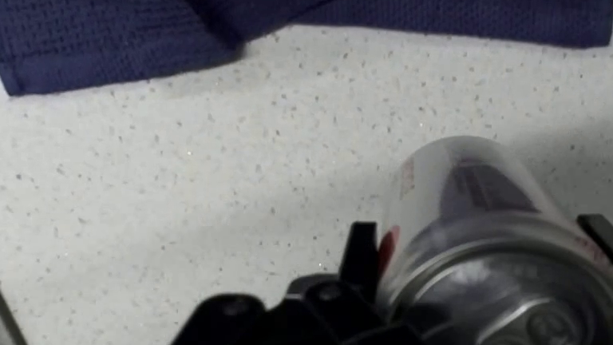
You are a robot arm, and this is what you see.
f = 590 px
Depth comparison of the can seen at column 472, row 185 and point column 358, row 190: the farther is point column 358, row 190.
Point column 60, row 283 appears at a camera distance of 34 cm.
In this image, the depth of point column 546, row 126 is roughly 29 cm.
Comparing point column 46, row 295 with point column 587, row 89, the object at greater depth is point column 46, row 295.
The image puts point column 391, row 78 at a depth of 29 cm.
